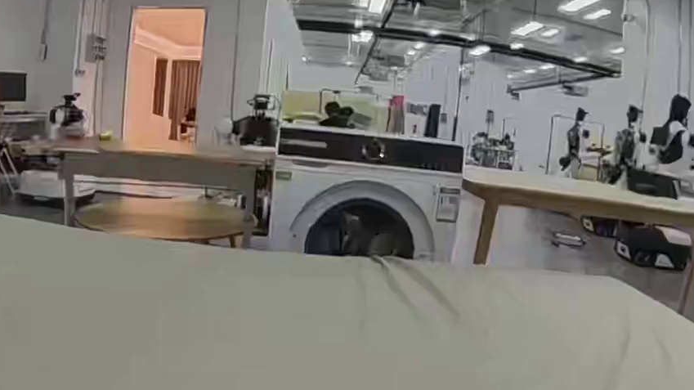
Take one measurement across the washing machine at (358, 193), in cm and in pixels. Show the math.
True size ≈ 57.7 cm
Edges: (273, 186), (459, 203)
Size in pixels = √((459 - 273)² + (203 - 186)²) = 187 px
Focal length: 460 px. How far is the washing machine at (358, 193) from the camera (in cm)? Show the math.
Depth = focal length · true size / size in pixels = 460 · 57.7 / 187 = 141.9 cm
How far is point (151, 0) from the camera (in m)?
5.971
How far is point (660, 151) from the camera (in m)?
3.261
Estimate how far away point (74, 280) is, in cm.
72.2
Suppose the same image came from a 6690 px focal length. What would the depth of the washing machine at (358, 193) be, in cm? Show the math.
Depth = focal length · true size / size in pixels = 6690 · 57.7 / 187 = 2064.2 cm
